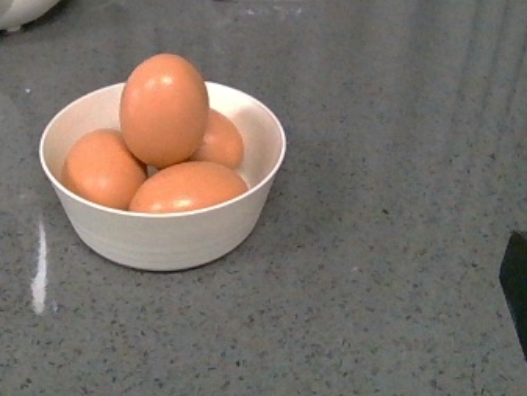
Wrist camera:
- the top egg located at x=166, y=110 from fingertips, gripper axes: Left 2 centimetres, down 7 centimetres and forward 17 centimetres
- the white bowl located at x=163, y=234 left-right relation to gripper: Left
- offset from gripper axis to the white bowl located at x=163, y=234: Left 2 centimetres and down 11 centimetres
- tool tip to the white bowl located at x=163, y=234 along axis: 13 centimetres
